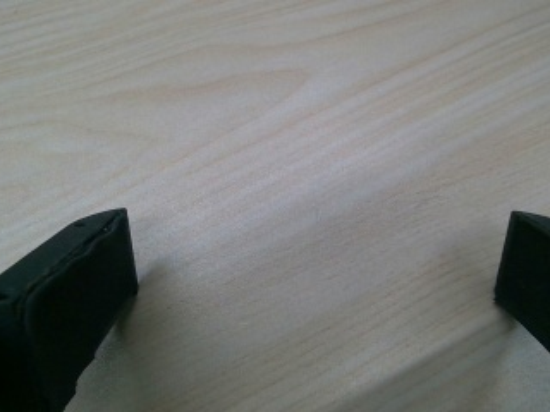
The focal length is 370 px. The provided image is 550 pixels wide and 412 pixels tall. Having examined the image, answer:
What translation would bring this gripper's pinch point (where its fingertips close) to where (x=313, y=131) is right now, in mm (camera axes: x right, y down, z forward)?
(1, -31, 5)

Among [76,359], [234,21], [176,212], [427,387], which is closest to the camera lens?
[76,359]

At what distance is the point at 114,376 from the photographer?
0.290ft

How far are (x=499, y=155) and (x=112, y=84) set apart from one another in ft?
0.422

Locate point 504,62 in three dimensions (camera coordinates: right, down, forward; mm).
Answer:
(81, -51, 130)

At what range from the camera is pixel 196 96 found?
12.6 cm

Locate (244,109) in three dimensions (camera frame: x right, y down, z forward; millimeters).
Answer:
(-10, -32, 123)

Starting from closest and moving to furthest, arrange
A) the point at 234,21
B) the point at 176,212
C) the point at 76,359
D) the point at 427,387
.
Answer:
the point at 76,359
the point at 427,387
the point at 176,212
the point at 234,21

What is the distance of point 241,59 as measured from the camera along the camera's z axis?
133mm

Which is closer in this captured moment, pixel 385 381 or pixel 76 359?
pixel 76 359

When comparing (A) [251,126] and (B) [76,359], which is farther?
(A) [251,126]

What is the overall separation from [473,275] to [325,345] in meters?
0.043

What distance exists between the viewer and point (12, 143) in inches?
4.69

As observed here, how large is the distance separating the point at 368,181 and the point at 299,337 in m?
0.049

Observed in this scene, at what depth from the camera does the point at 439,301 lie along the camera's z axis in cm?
9.4

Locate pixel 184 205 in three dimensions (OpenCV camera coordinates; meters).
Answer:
(-0.026, 0.000, 0.108)

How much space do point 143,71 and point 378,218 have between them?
0.311 ft

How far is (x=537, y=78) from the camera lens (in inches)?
4.97

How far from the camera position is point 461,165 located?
0.366 ft

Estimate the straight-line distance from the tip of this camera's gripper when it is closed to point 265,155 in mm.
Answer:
27

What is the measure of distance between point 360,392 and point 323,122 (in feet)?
0.255

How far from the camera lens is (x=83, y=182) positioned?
0.112m

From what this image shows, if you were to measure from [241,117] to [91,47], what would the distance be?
0.215ft

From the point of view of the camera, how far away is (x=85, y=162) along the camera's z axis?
11.5 centimetres

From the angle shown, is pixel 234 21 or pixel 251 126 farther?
pixel 234 21

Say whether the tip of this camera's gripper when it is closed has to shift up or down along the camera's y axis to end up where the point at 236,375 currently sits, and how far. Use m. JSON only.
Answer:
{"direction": "down", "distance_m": 0.032}

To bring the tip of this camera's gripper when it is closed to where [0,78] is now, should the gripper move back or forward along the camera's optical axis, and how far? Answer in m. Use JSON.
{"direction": "forward", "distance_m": 0.018}
